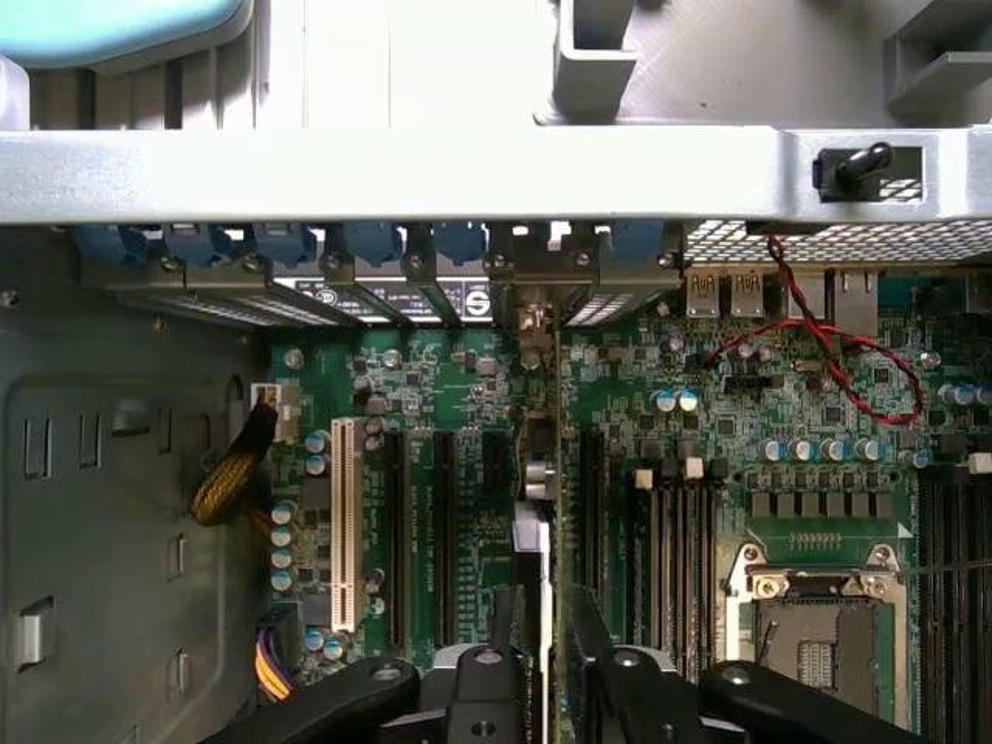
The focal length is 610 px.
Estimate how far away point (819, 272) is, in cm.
23.0
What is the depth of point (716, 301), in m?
0.244
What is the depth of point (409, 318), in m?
0.244
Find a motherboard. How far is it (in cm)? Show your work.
Pixel: (738, 515)
Endpoints: (275, 505), (975, 505)
Apparent size = 975 - 275 = 700 px
Real size ≈ 29.3 cm
Distance = focal length × real size / apparent size = 610 × 29.3 / 700 = 25.5 cm
